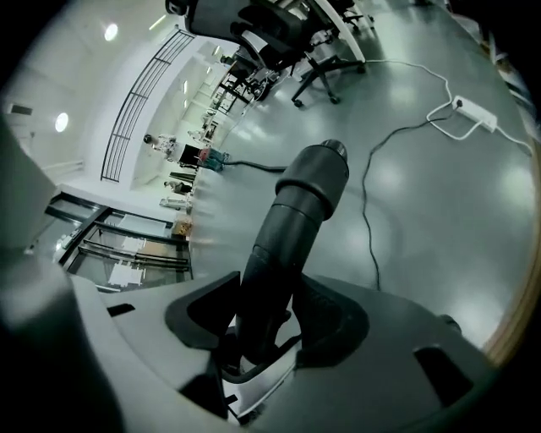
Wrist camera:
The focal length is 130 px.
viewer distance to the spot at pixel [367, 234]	0.44 m
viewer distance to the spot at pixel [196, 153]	2.41 m
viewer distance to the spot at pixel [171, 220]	3.52 m
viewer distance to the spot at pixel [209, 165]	2.15 m
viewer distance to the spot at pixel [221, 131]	3.71 m
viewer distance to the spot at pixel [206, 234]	2.03 m
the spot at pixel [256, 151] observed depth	1.34 m
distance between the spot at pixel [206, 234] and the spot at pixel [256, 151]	1.55 m
